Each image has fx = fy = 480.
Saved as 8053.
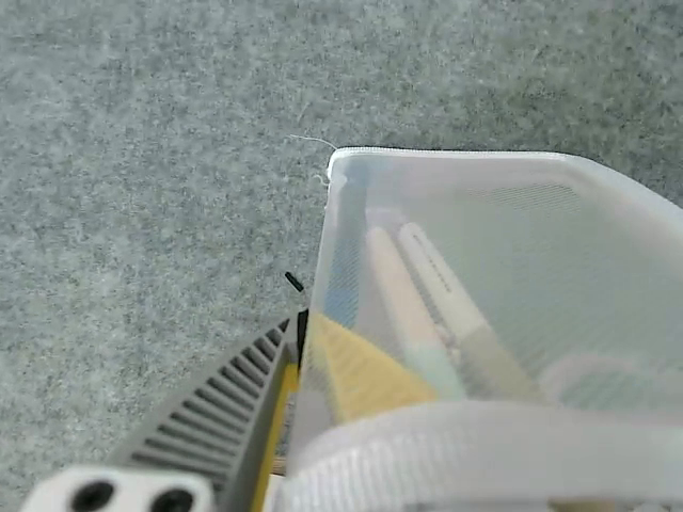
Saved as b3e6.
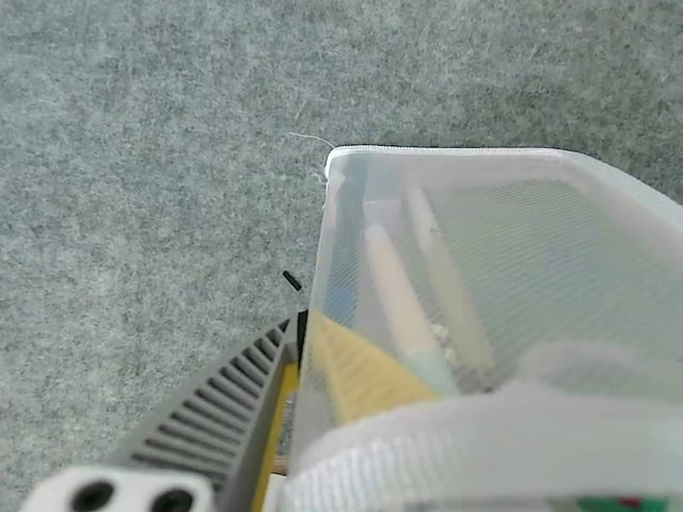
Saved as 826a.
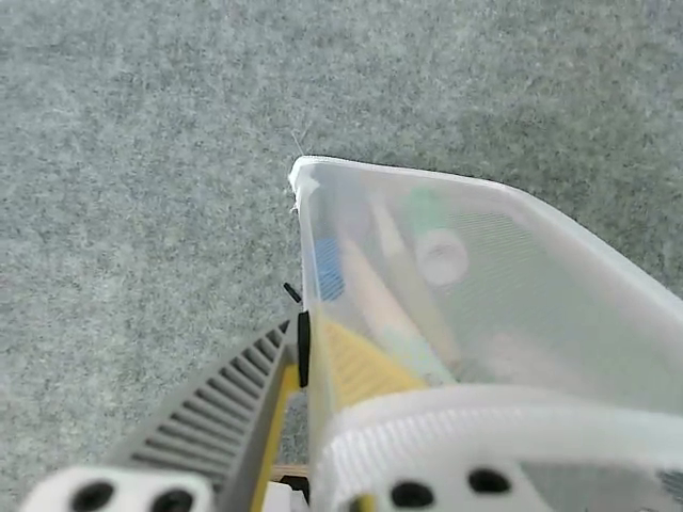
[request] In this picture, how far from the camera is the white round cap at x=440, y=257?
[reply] about 8.0 in
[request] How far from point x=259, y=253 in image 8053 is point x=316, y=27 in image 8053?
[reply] about 4.7 in
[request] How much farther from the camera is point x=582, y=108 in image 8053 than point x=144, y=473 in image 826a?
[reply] 7.9 in
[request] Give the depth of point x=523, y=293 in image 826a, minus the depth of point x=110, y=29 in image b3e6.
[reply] -1.7 in
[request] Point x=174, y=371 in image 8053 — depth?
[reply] about 10.3 in
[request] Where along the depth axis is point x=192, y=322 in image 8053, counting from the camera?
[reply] about 10.2 in
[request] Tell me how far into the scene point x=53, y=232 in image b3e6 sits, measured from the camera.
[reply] about 9.8 in
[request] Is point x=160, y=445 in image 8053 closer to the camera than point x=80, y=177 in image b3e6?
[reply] yep
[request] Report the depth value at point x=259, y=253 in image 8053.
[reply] about 10.2 in
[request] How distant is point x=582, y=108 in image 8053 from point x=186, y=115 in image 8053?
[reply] about 8.2 in
